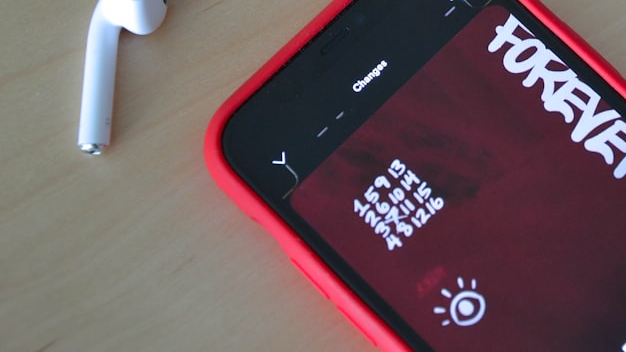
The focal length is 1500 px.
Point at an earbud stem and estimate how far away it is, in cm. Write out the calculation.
Pixel: (97, 83)
Edge pixels: (93, 153), (99, 5)
Span in the image = sqrt((99 - 93)^2 + (153 - 5)^2) = 148 px
Physical span ≈ 3.0 cm
Distance = focal length * physical span / span in the image = 1500 * 3.0 / 148 = 30.4 cm
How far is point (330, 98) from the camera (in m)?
0.298
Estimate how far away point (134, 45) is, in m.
0.307
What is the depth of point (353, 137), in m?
0.296
